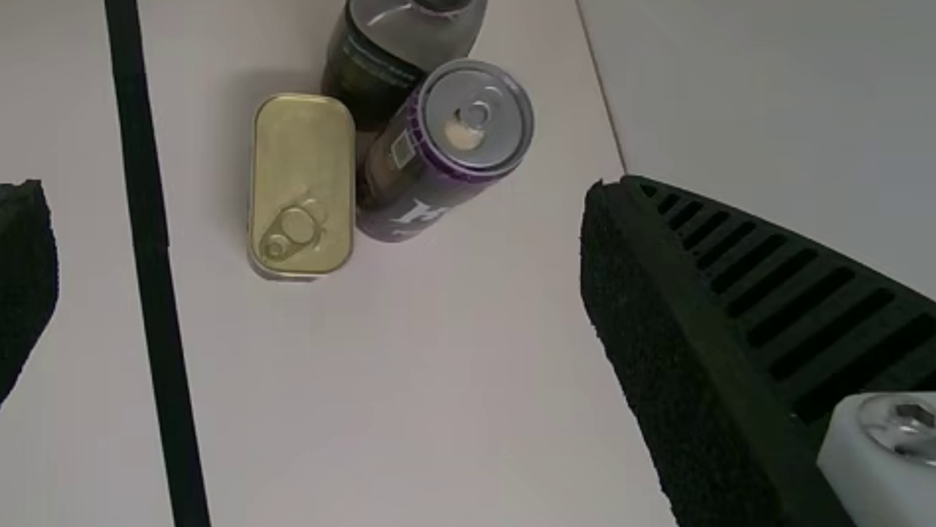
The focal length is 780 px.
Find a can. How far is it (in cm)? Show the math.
Position in the image: (459, 133)
Edge pixels: (397, 113), (476, 193)
Apparent size = √((476 - 397)² + (193 - 113)²) = 112 px
True size ≈ 5.0 cm
Distance from the camera = focal length · true size / apparent size = 780 · 5.0 / 112 = 34.8 cm
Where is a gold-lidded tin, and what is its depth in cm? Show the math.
Position in the image: (301, 239)
Edge pixels: (299, 279), (304, 96)
Apparent size = √((304 - 299)² + (279 - 96)²) = 183 px
True size ≈ 10.1 cm
Distance from the camera = focal length · true size / apparent size = 780 · 10.1 / 183 = 43.0 cm
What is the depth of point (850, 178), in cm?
36.5
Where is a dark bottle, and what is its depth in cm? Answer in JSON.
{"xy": [415, 8], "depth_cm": 36.3}
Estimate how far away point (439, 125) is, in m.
0.34
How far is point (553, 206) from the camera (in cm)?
50.6
